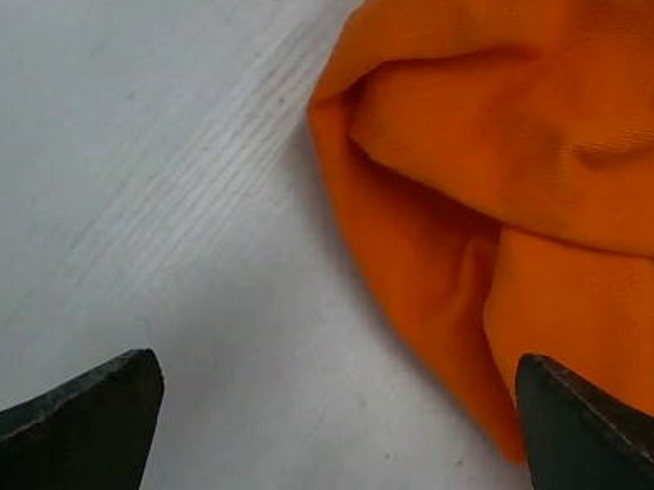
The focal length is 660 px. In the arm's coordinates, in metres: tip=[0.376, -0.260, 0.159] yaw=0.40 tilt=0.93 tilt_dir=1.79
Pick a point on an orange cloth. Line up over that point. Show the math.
Orange cloth: at (602, 104)
Going straight down, the gripper lands at: (276, 341)
Offset right in the picture ~ 0.104 m
Offset up in the picture ~ 0.083 m
Picture right, in the arm's axes = (cos(yaw), sin(yaw)) = (cos(0.40), sin(0.40)) = (0.921, 0.389)
Picture up, in the arm's axes = (-sin(yaw), cos(yaw)) = (-0.389, 0.921)
Move = offset right * picture right + offset up * picture up = 0.104 * (0.921, 0.389) + 0.083 * (-0.389, 0.921) = (0.063, 0.117) m
New position = tip + move = (0.376, -0.260) + (0.063, 0.117) = (0.439, -0.143) m
Distance to move = sqrt(0.063**2 + 0.117**2) = 0.133 m
Lined up to begin with (within 0.02 m)? 0.133 >= 0.02, so no
